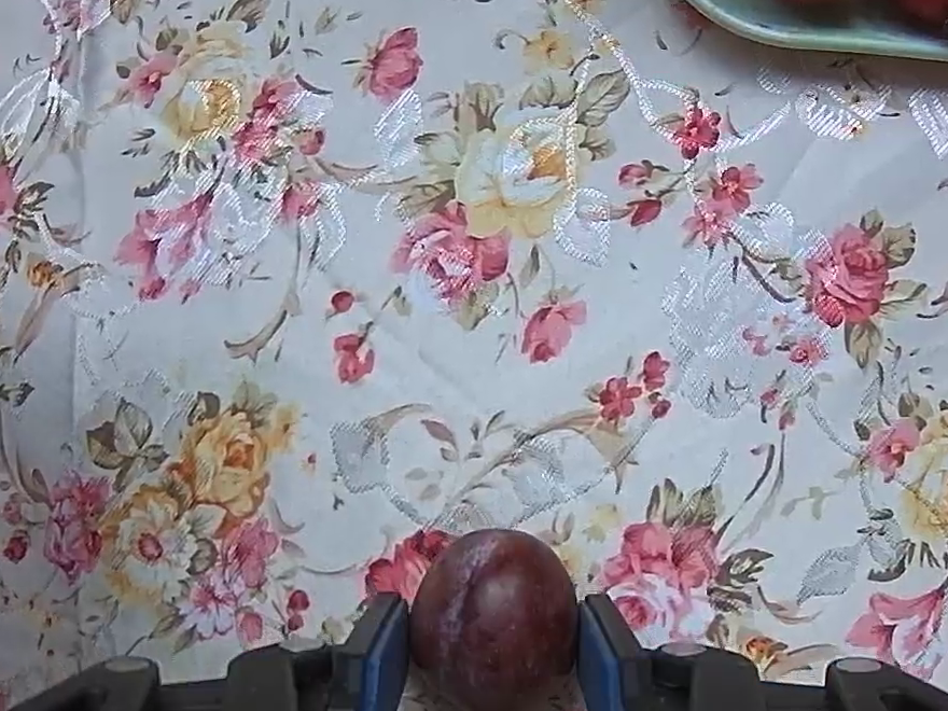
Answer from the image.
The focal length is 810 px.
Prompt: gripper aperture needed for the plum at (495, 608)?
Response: 0.030 meters

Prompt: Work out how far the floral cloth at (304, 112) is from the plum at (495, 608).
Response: 0.115 meters

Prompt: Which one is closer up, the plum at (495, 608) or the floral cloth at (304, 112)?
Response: the plum

